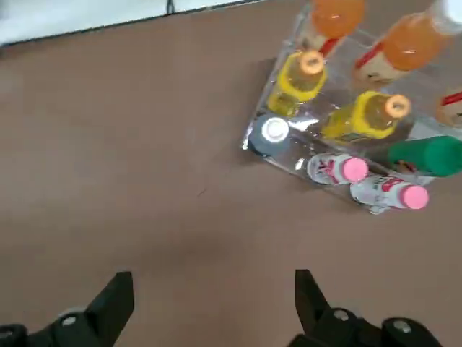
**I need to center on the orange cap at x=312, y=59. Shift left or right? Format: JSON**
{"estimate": "right"}

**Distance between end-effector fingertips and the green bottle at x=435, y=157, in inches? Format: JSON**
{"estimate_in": 16.7}

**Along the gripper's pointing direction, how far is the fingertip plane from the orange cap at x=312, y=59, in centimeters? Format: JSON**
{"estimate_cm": 20.4}

